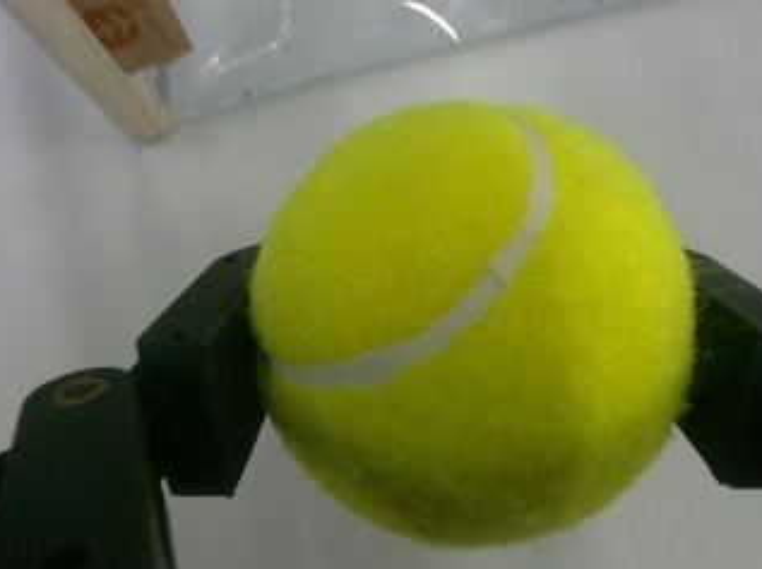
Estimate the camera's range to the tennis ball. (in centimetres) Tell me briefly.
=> The z-distance from the camera to the tennis ball is 6.4 cm.
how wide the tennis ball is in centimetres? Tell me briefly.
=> A gripper closing on the tennis ball needs an opening of about 6.3 cm.
